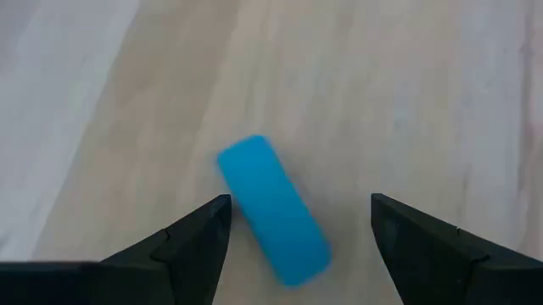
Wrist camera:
Question: Would the light-blue eraser make it through a 10 mm-wide passage? True or false?
Answer: False

Question: Give me the longest visible dimension of the light-blue eraser. [millimeters] A rough figure will do. Number only.
Answer: 57

Question: Estimate the camera's range to the light-blue eraser. [millimeters] A rough figure will do. Number only.
Answer: 98

